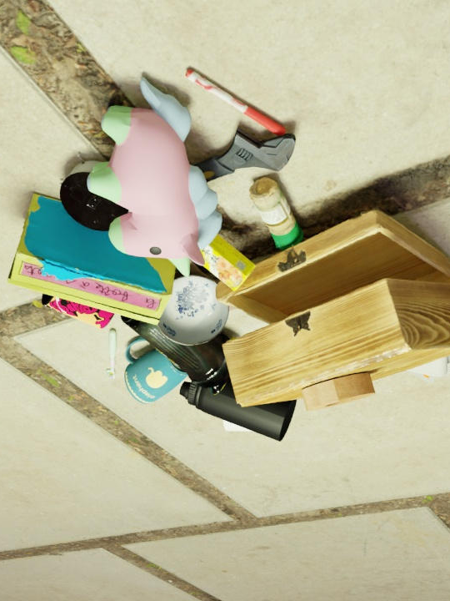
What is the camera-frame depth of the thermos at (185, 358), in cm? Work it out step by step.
Edge pixels: (121, 320), (226, 339)
True span parallel to the image plane ≈ 17.4 cm
Span in pixels = sqrt((226 - 121)^2 + (339 - 320)^2) = 107 px
Focal length ≈ 760 px
Depth = focal length * true span / span in pixels = 760 * 17.4 / 107 = 123.6 cm
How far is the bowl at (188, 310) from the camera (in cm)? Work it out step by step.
Edge pixels: (208, 279), (183, 345)
True span parallel to the image plane ≈ 10.8 cm
Span in pixels = sqrt((208 - 183)^2 + (345 - 279)^2) = 71 px
Depth = focal length * true span / span in pixels = 760 * 10.8 / 71 = 115.6 cm
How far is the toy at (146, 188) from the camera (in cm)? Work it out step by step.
Edge pixels: (141, 77), (204, 263)
True span parallel to the image plane ≈ 23.7 cm
Span in pixels = sqrt((204 - 141)^2 + (263 - 77)^2) = 196 px
Depth = focal length * true span / span in pixels = 760 * 23.7 / 196 = 91.9 cm
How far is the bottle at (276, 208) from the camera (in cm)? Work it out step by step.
Edge pixels: (258, 177), (293, 245)
True span parallel to the image plane ≈ 10.2 cm
Span in pixels = sqrt((293 - 258)^2 + (245 - 177)^2) = 76 px
Depth = focal length * true span / span in pixels = 760 * 10.2 / 76 = 102.0 cm
